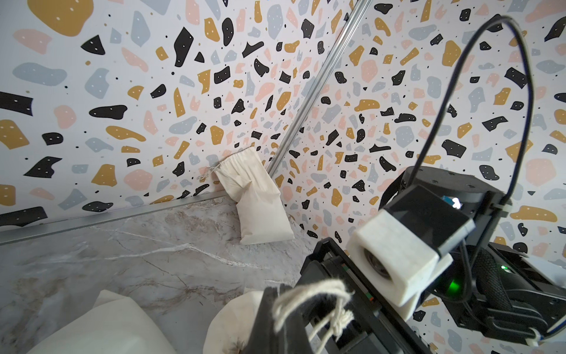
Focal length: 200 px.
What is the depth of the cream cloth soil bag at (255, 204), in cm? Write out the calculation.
Actual size ≈ 27.1 cm
Edges: (236, 153), (269, 241)
Apparent size = √((269 − 236)² + (241 − 153)²) = 94 px
Depth = focal length × actual size / apparent size = 200 × 27.1 / 94 = 57.7 cm
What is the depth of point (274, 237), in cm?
57.2
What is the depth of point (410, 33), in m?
0.584
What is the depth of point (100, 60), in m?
0.284
